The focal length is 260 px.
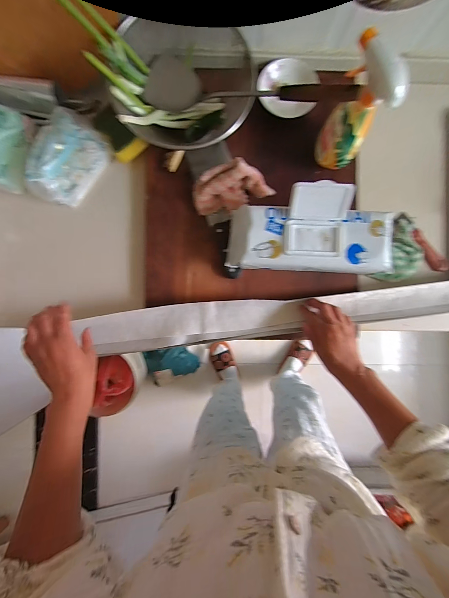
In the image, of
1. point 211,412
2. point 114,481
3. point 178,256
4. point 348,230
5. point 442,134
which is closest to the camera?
point 348,230

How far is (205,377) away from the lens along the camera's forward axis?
1287 mm

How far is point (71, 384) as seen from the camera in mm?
365

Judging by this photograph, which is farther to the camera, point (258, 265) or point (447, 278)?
point (447, 278)

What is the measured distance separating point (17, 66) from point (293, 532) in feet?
2.650

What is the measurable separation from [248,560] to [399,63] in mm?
591

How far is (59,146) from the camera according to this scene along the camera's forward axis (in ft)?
1.535

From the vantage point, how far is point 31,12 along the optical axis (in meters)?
0.409

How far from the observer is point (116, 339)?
47.9 cm

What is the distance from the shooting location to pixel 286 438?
541 mm

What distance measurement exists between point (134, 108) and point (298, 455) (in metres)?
0.679

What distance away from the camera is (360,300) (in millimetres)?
530

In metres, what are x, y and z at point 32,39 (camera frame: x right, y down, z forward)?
(-0.322, -0.436, 0.440)

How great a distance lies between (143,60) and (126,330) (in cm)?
48.0

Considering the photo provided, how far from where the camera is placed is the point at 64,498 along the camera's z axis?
0.335 metres

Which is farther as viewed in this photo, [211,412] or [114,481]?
[114,481]

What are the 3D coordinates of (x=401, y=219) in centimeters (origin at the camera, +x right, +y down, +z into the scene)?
(38.0, -17.1, 56.4)

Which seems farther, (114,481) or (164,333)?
(114,481)

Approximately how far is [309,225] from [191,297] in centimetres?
26.0

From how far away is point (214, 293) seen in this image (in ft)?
1.734

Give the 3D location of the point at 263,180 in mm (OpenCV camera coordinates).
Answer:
(75, -230, 509)

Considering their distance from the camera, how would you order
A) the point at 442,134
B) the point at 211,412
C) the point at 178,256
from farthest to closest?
the point at 211,412 > the point at 442,134 > the point at 178,256

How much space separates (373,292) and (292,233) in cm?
22.5
